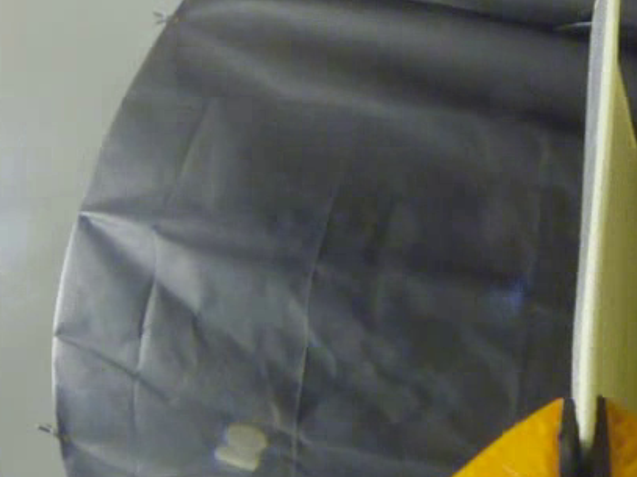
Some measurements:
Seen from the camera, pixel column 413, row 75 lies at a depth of 104 cm.
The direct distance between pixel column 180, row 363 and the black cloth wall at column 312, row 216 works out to 44 cm.
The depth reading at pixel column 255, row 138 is 112 cm.
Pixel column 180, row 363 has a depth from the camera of 102 cm.
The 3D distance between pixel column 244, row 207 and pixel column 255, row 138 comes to 18 cm.
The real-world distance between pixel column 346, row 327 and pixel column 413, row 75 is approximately 60 cm.
